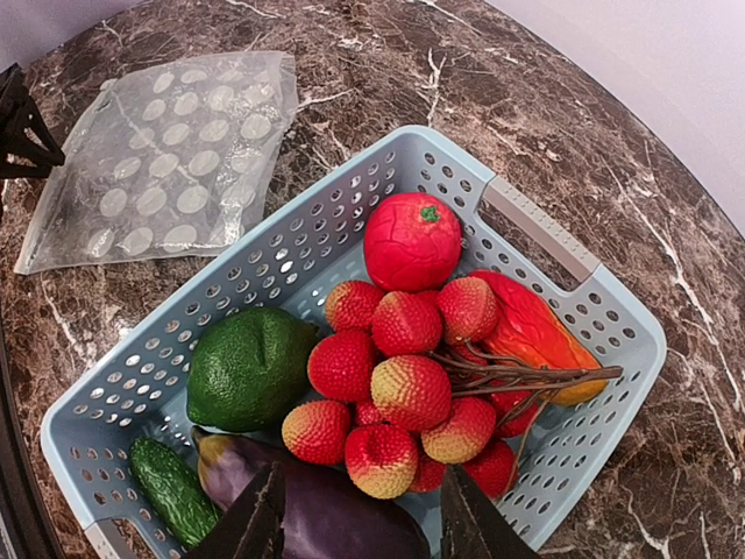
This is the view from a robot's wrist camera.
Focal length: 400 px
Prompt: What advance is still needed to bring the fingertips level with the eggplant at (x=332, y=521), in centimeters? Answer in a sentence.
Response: Counting only the direction the gripper points, the eggplant at (x=332, y=521) is ahead of the jaw tips by 3.6 centimeters.

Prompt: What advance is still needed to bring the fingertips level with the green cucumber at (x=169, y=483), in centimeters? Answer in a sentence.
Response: Counting only the direction the gripper points, the green cucumber at (x=169, y=483) is ahead of the jaw tips by 5.5 centimeters.

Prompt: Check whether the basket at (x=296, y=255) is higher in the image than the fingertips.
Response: Yes.

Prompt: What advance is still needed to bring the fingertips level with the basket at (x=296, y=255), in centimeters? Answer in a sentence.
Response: Counting only the direction the gripper points, the basket at (x=296, y=255) is ahead of the jaw tips by 16.3 centimeters.

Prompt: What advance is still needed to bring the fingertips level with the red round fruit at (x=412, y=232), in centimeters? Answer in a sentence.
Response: Counting only the direction the gripper points, the red round fruit at (x=412, y=232) is ahead of the jaw tips by 15.5 centimeters.

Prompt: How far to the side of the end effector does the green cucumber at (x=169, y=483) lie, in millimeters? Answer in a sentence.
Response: Lining my fingers up with the green cucumber at (x=169, y=483) takes a sideways move of 108 millimeters left.

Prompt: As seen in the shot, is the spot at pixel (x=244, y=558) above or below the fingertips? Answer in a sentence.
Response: The spot at pixel (x=244, y=558) appears below the fingertips in the shot.

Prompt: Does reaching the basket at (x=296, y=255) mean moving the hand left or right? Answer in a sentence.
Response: From the hand's current position, the basket at (x=296, y=255) is to the left.

